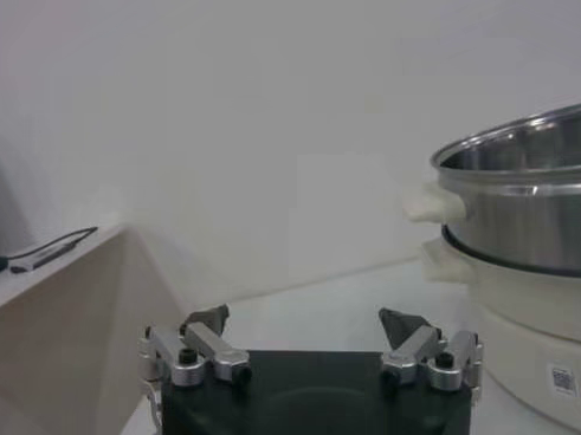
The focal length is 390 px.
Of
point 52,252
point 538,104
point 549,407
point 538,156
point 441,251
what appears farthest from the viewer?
point 538,104

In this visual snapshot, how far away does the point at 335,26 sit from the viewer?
614 millimetres

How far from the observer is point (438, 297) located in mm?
555

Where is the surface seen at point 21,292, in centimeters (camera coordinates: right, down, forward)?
(-32.4, 9.1, 46.5)

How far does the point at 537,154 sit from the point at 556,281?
217 mm

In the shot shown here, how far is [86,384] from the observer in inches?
32.75

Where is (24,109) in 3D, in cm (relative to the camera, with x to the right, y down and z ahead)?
(-47.8, -19.4, 69.4)

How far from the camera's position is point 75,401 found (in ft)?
2.781

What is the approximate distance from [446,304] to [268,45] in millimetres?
481

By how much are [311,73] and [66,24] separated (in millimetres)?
423

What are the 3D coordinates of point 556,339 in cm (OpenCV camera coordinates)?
(19.4, 8.9, 28.0)

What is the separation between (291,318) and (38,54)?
0.625 meters

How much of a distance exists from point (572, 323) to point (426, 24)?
50.2 cm

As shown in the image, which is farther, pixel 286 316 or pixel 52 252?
pixel 286 316

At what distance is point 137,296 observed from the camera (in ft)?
2.513

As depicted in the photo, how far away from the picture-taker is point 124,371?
2.671 feet

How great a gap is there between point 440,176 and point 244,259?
1.497ft

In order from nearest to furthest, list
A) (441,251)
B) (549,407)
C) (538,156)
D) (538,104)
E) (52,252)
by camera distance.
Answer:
(549,407)
(441,251)
(538,156)
(52,252)
(538,104)

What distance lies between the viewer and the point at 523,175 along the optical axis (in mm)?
249

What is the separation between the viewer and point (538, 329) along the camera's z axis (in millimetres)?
287

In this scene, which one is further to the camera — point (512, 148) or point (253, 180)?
point (253, 180)

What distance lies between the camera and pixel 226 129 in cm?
66.9
